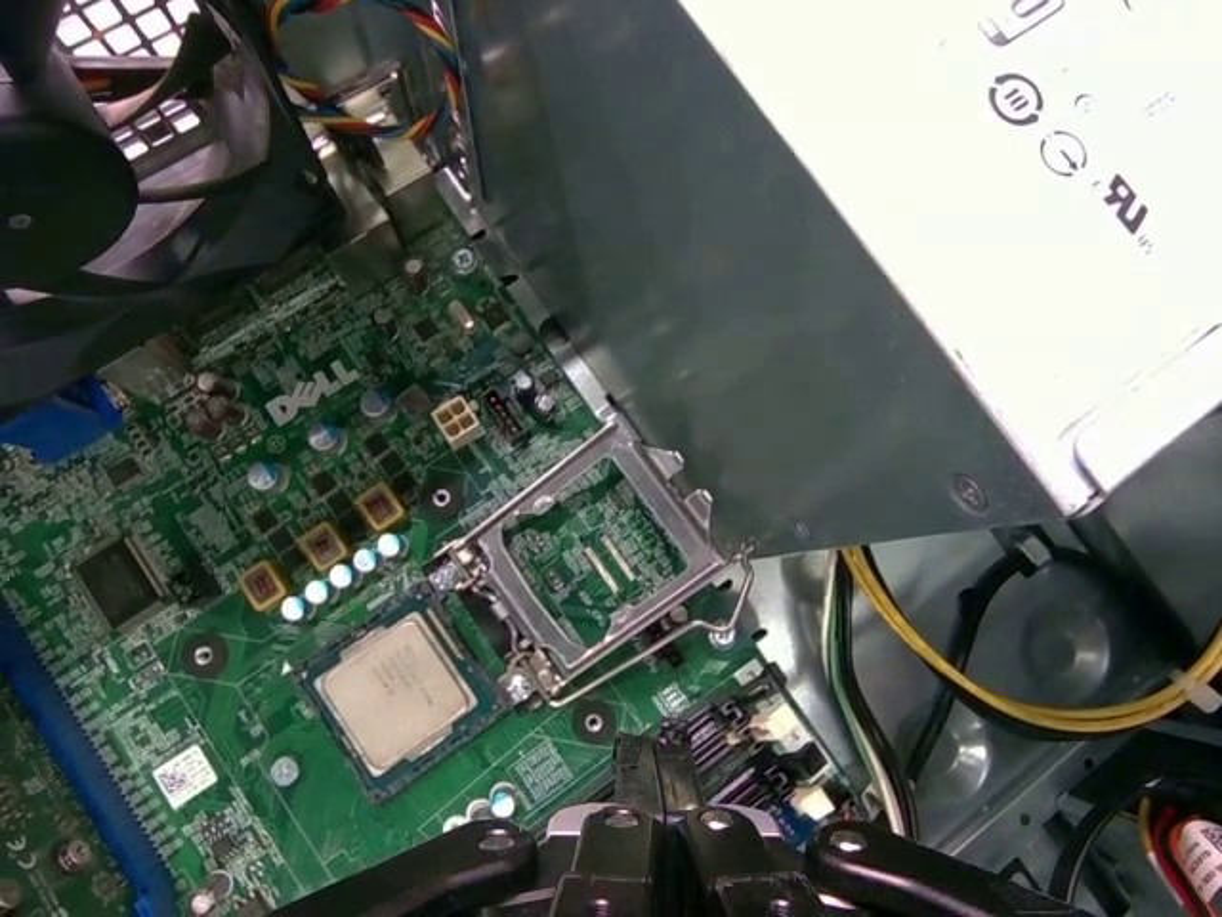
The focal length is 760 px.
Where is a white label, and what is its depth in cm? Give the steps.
Position in the image: (184, 774)
Edge pixels: (163, 790), (207, 763)
Size in the image = sqrt((207 - 163)^2 + (790 - 763)^2) = 52 px
Real size: about 1.3 cm
Distance = focal length * real size / size in the image = 760 * 1.3 / 52 = 19.0 cm
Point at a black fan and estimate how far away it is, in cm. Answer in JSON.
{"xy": [86, 239], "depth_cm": 13.0}
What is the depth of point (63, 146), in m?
0.113
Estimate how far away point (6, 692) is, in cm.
18.3
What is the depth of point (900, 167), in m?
0.084
